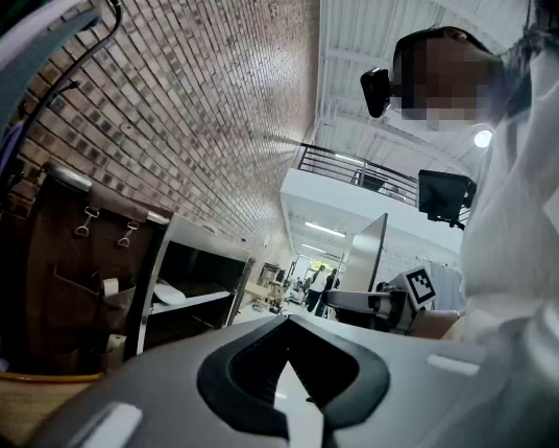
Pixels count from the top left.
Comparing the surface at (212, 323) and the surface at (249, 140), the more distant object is the surface at (249, 140).
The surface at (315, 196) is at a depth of 2.87 metres.
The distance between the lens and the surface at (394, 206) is 2.64 metres.
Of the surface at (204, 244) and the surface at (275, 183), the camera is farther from the surface at (275, 183).
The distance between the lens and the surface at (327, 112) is 3.59 metres.
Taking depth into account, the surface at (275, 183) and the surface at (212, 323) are 2.26 metres apart.
